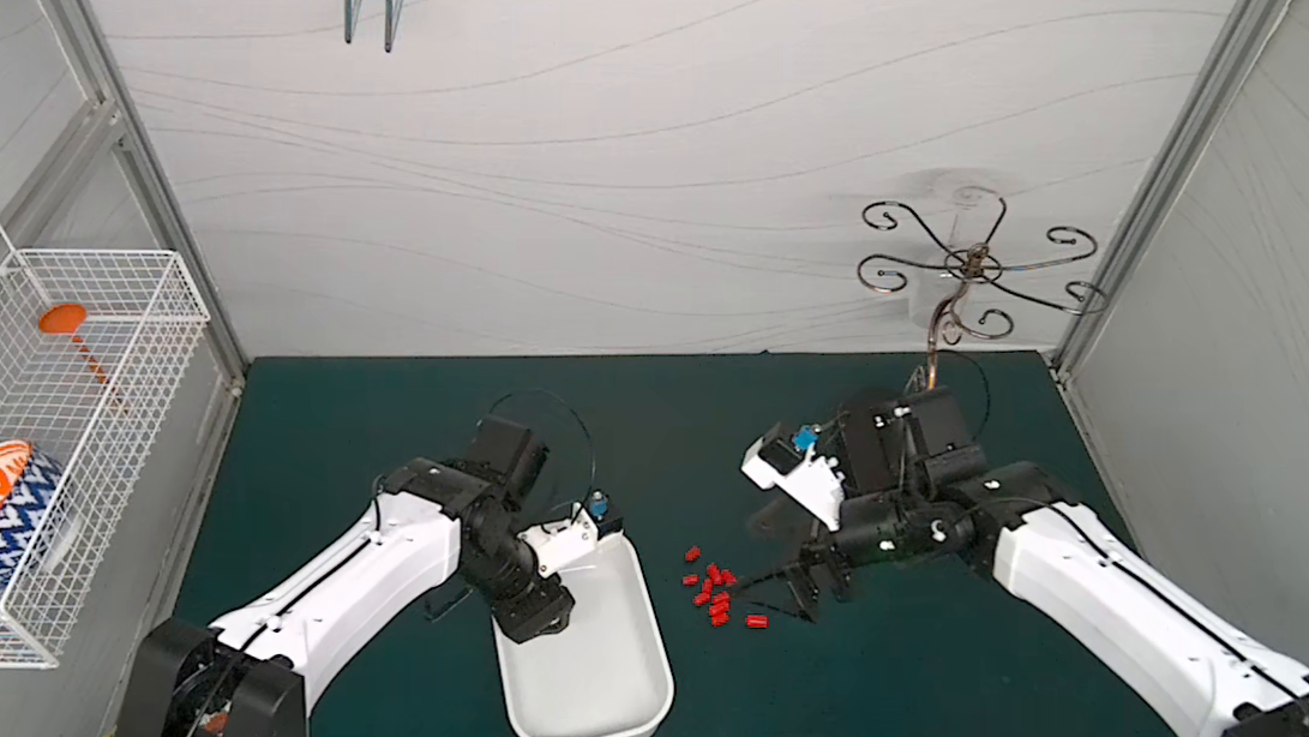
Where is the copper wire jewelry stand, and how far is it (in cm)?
(974, 274), 87.9 cm
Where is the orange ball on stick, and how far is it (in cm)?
(62, 319), 81.2 cm
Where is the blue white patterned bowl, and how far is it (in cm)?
(19, 539), 59.7 cm
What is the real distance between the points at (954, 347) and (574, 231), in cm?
47.8
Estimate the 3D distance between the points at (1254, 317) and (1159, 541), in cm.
30.9
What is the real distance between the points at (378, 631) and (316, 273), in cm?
74.1
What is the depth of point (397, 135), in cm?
100.2
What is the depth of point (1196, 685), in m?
0.472
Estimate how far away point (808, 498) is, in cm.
72.3
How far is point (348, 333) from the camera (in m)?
1.229
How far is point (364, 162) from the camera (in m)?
1.032
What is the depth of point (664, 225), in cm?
114.0
